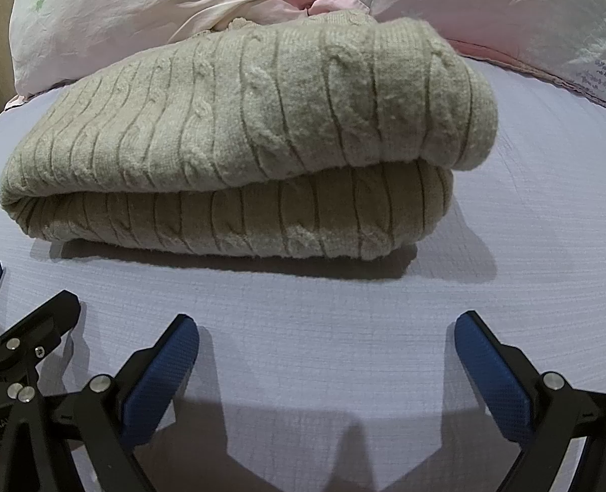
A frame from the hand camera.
<question>I'm trying to figure out if point column 306, row 395 or point column 544, row 39 is closer to the camera. Which?</question>
<answer>Point column 306, row 395</answer>
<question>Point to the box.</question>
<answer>I don't see the box anywhere in the frame.</answer>
<question>between point column 510, row 49 and point column 526, row 310 which is further from camera</question>
<answer>Point column 510, row 49</answer>
